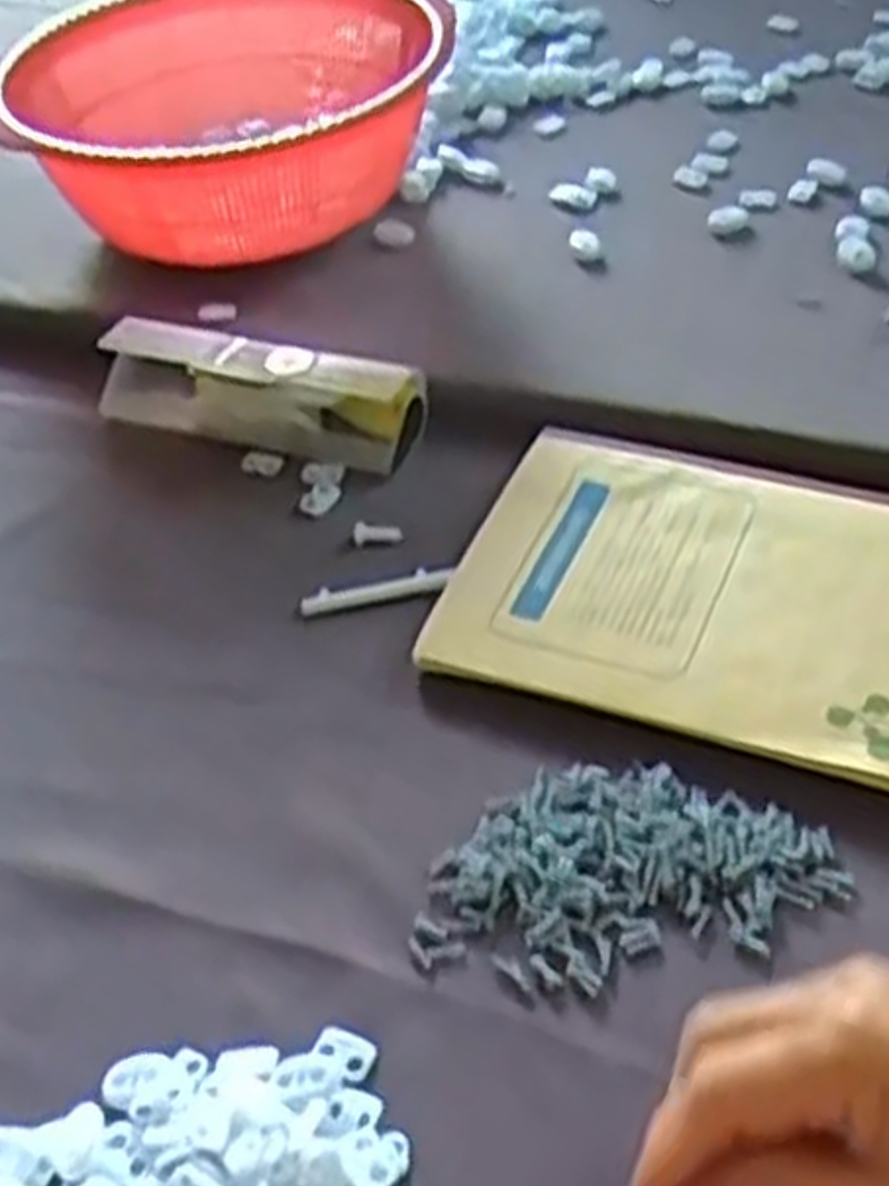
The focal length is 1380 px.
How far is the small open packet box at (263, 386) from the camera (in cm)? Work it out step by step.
Endpoints: (97, 347), (427, 411)
Real size ≈ 15.3 cm
Size in pixels = √((427 − 97)² + (411 − 347)²) = 336 px
Depth = focal length × real size / size in pixels = 1380 × 15.3 / 336 = 62.8 cm
